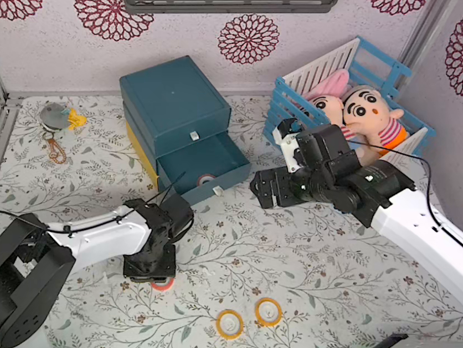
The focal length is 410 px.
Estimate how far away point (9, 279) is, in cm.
48.4
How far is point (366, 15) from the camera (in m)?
1.099
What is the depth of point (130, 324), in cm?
83.2
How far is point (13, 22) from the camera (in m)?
1.088
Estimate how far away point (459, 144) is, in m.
1.006
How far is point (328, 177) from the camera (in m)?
0.582
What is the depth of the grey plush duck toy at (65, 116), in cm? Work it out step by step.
Endpoints: (41, 113), (89, 120)
Physical span ≈ 13.3 cm
Span in the image = √((89 − 41)² + (120 − 113)²) = 49 px
Distance from the camera = focal length × physical span / span in the image = 410 × 13.3 / 49 = 111.3 cm
